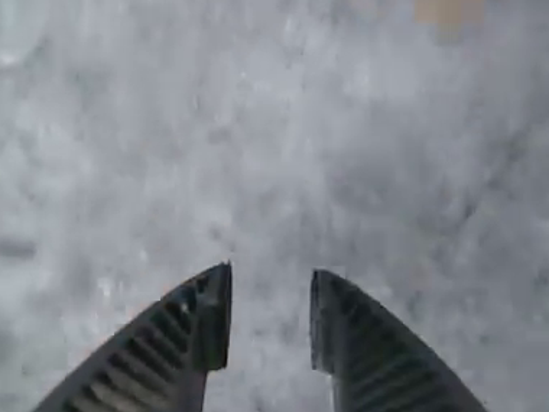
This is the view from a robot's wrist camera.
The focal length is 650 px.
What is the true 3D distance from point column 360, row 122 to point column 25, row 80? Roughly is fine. 4 inches.
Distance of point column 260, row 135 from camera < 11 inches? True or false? True.
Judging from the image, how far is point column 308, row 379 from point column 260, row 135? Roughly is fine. 3 inches.
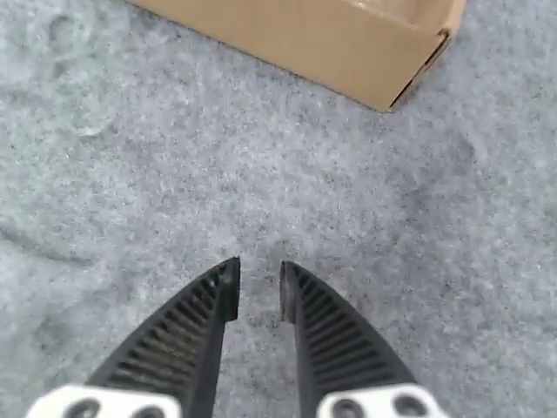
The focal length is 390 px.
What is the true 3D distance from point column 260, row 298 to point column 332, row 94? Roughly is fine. 4 inches.
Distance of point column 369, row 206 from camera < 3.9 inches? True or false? False.
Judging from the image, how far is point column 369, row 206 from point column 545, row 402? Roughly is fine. 4 inches.
